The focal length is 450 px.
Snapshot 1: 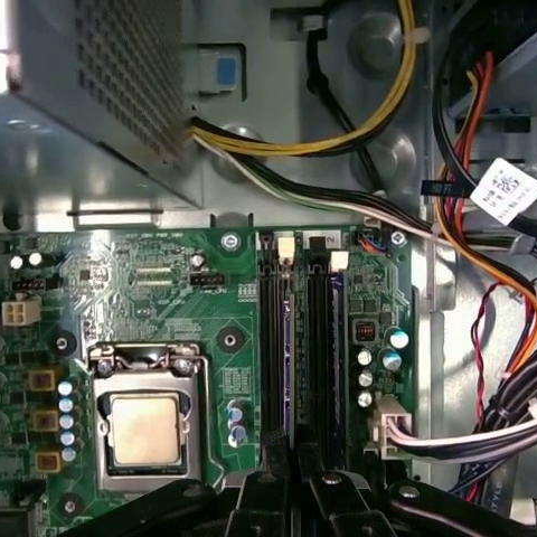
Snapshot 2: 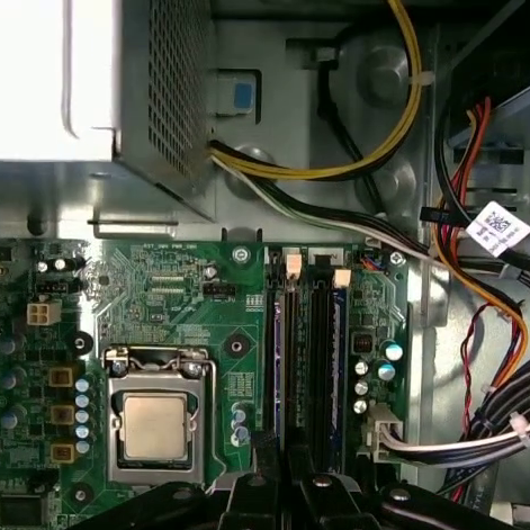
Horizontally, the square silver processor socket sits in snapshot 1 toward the left.
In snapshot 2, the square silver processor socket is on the left.
